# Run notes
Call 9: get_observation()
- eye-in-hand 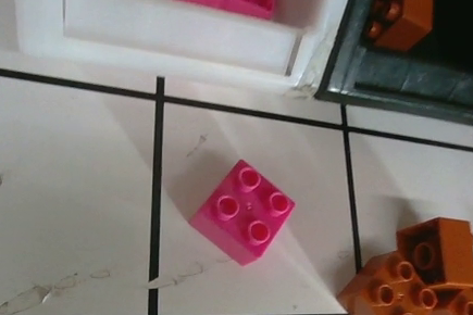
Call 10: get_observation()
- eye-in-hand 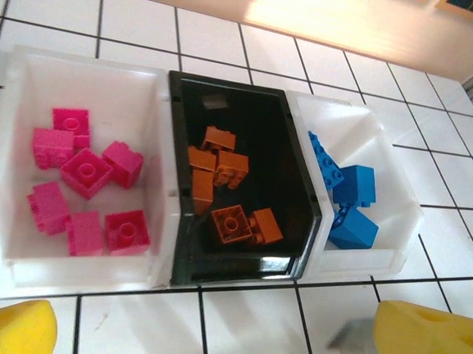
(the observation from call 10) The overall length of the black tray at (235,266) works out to 18.2 cm.
